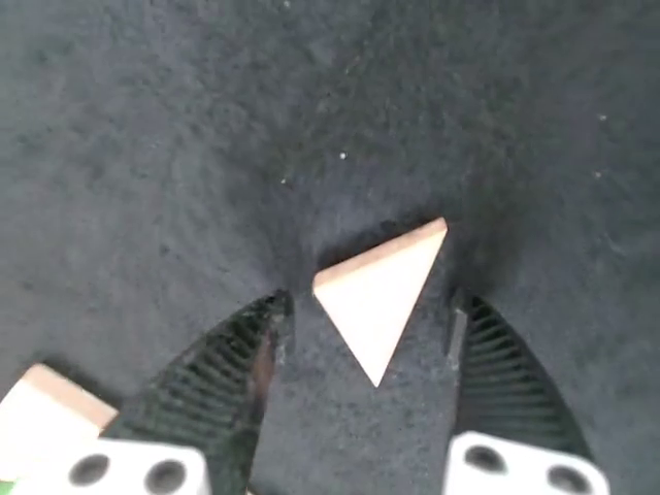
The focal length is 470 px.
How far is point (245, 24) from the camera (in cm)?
9.5
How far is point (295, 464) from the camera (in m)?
0.154
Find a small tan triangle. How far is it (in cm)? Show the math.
Location: (367, 293)
Opposite edges: (330, 267), (414, 304)
Size in pixels = √((414 − 330)² + (304 − 267)²) = 92 px
Actual size ≈ 2.3 cm
Distance = focal length × actual size ÷ size in pixels = 470 × 2.3 ÷ 92 = 11.8 cm
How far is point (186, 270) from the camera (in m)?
0.123
